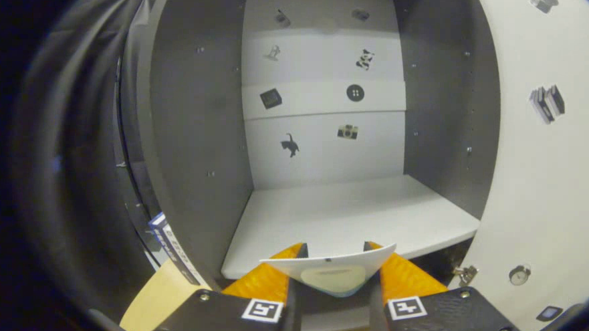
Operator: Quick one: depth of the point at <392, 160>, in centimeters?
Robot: About 46.3 centimeters from the camera.
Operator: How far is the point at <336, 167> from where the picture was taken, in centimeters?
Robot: Estimated at 46.0 centimeters.
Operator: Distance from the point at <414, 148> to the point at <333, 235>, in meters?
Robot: They're about 0.291 meters apart.
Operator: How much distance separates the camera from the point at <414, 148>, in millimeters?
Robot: Looks like 413 millimeters.
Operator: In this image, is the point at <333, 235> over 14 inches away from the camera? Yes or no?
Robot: no
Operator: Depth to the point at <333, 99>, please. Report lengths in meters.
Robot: The point at <333, 99> sits about 0.417 meters away.
